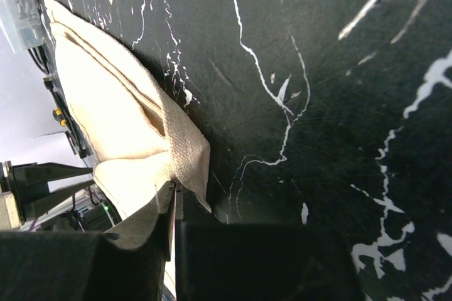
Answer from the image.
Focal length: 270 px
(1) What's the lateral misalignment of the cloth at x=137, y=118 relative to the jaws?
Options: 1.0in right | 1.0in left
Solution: 1.0in left
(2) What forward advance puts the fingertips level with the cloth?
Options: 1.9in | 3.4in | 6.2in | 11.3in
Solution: 1.9in
